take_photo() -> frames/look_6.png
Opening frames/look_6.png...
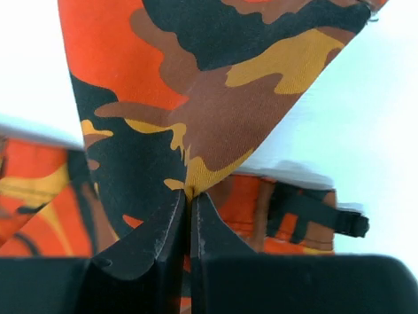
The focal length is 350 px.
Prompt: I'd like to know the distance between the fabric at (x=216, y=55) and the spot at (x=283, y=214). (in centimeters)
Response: 11.9cm

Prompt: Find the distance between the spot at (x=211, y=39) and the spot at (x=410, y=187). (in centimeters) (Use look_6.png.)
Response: 17.5cm

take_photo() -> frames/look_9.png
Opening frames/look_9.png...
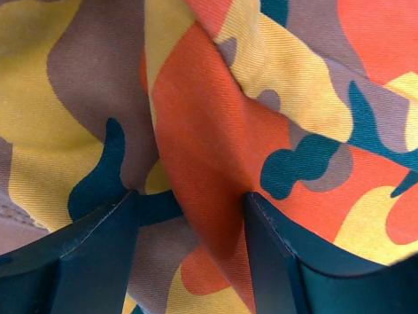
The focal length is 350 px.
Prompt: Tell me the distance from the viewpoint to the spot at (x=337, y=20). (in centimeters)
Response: 13.2cm

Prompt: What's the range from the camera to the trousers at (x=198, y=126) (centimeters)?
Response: 12.8cm

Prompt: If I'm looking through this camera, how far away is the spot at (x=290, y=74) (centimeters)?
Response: 13.2cm

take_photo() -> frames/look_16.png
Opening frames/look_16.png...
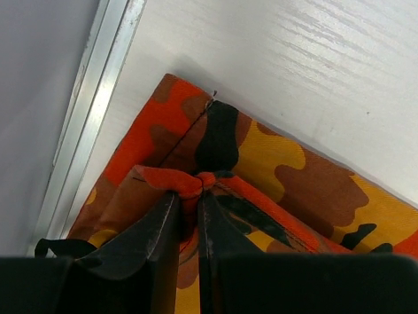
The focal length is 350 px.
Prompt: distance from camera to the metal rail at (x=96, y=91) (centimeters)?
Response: 18.1cm

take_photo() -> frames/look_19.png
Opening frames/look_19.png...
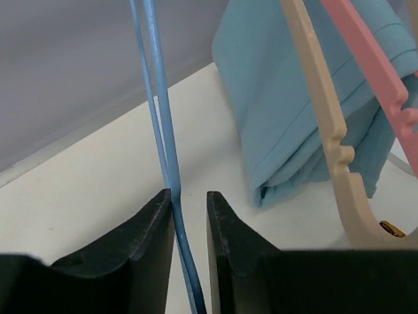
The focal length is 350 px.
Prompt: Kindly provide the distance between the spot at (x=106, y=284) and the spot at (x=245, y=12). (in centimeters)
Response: 39.5cm

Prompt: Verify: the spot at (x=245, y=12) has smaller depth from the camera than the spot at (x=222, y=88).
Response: Yes

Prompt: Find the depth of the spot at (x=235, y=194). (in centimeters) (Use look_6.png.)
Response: 25.0cm

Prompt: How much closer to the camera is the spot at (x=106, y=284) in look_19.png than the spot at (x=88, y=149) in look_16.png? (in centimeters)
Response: 13.6cm

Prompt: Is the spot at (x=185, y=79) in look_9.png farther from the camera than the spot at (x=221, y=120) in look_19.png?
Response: No

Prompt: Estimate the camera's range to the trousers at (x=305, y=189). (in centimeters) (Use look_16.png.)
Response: 16.4cm

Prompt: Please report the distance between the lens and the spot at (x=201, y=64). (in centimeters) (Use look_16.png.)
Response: 16.4cm

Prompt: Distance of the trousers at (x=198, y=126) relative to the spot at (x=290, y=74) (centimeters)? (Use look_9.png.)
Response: 4.0cm

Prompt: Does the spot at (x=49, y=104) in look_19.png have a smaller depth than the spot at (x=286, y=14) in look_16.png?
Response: No

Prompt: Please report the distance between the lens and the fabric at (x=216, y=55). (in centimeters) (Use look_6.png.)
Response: 22.3cm

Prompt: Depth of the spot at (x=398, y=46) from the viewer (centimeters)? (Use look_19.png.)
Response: 25.8cm

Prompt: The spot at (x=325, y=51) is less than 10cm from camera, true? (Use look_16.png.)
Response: No

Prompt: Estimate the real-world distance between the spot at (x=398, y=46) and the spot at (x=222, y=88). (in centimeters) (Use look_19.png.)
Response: 32.6cm

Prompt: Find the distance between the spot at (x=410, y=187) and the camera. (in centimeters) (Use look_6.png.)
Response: 24.9cm

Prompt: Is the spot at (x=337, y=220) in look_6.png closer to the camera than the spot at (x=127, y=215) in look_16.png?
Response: No

